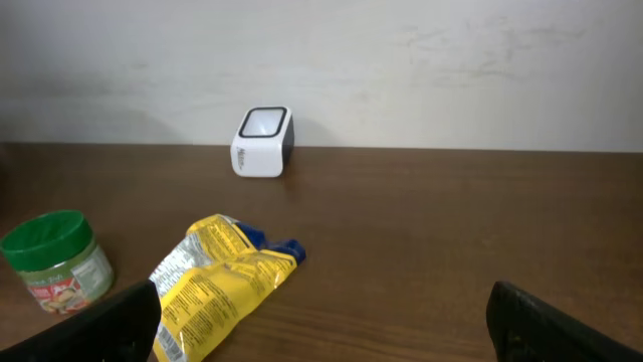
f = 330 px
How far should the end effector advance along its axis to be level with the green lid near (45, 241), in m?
That'd be 0.175 metres.

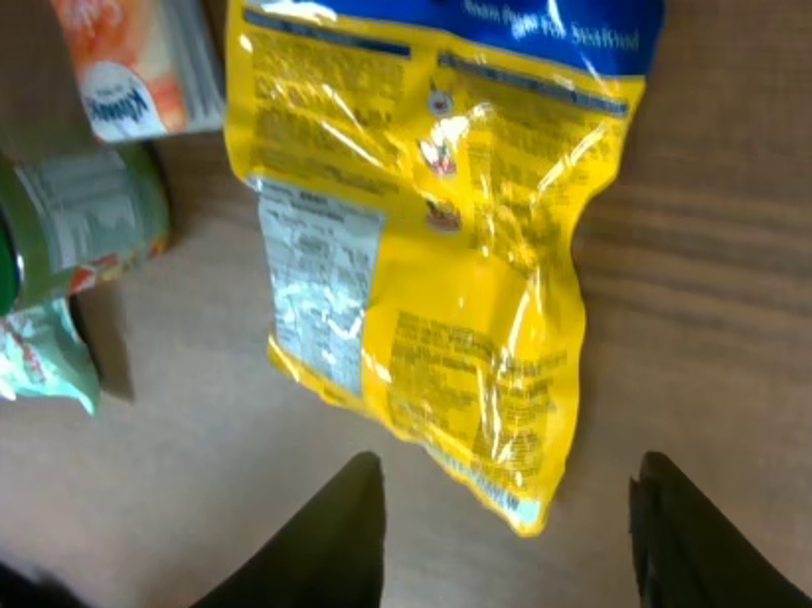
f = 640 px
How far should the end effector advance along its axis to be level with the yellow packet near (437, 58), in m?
That'd be 0.104 metres.

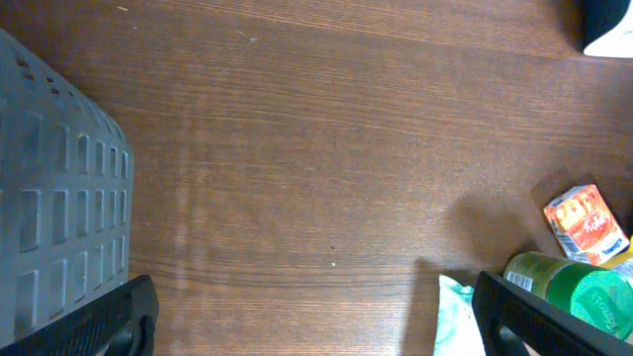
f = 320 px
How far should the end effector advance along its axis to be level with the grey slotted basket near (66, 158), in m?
That'd be 0.096 metres.

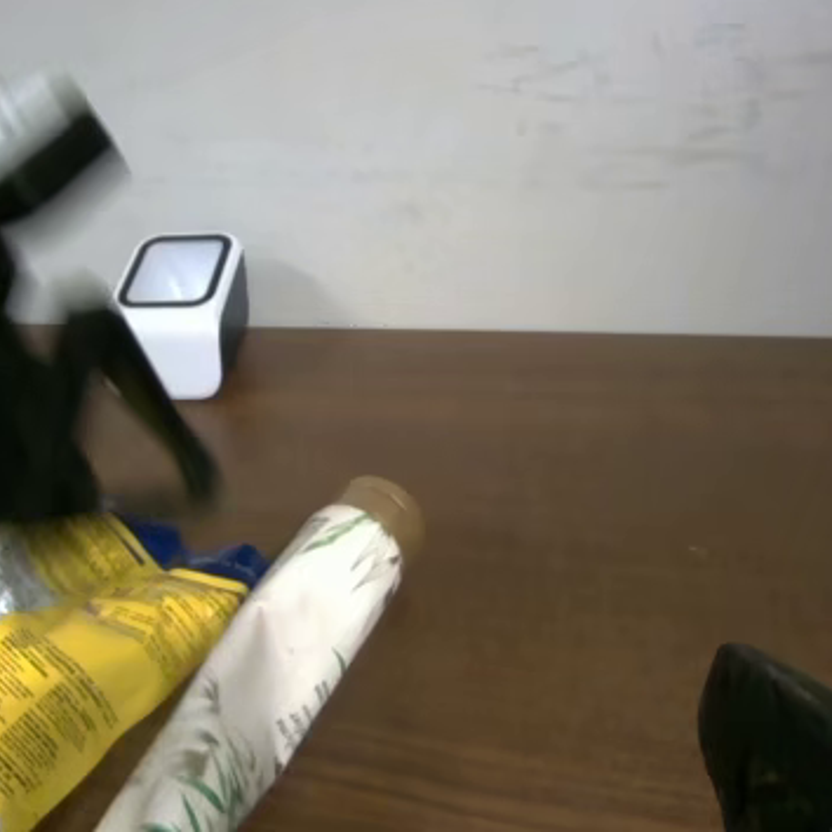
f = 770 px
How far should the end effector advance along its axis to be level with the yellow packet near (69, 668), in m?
That'd be 0.153 metres.

